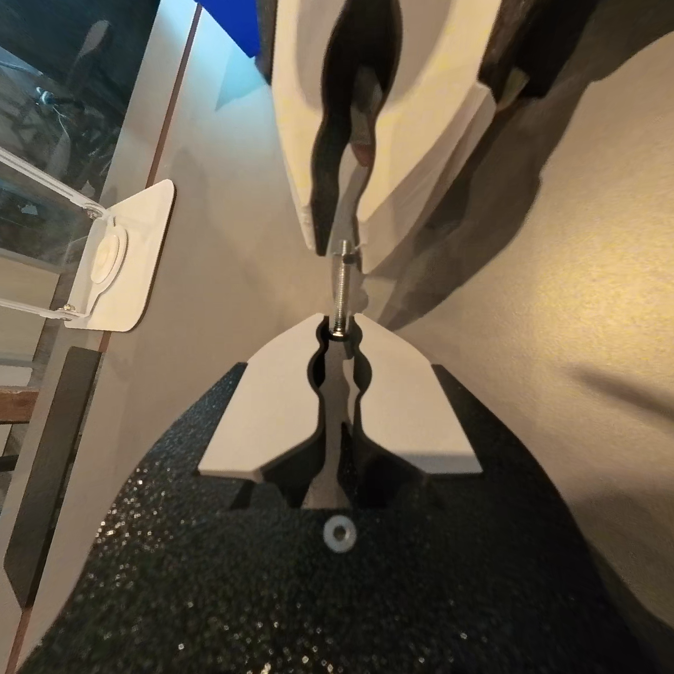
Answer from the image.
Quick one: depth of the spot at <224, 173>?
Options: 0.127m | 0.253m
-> 0.253m
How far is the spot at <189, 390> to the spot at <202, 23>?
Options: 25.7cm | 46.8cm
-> 46.8cm
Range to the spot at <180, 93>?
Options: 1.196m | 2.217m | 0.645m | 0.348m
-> 0.348m
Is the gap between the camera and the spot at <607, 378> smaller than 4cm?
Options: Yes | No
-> No
